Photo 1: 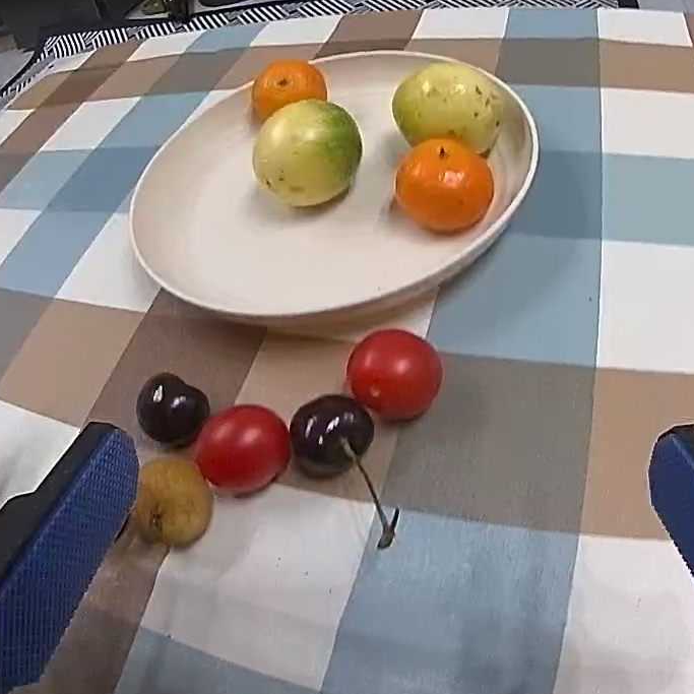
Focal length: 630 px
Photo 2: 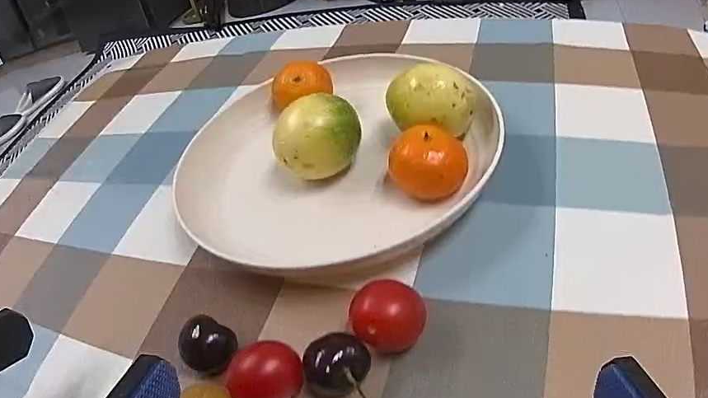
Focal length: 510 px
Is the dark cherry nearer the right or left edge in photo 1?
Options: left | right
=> left
